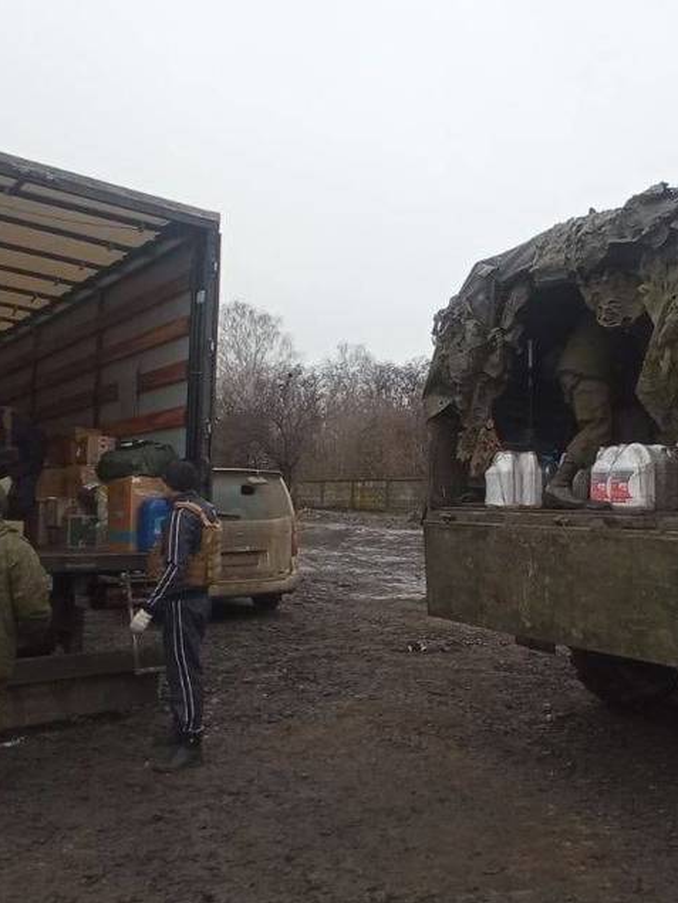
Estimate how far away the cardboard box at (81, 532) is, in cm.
608.2
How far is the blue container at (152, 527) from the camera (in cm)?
589.5
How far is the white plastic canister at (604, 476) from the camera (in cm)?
467.6
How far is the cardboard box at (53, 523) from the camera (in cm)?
655.1
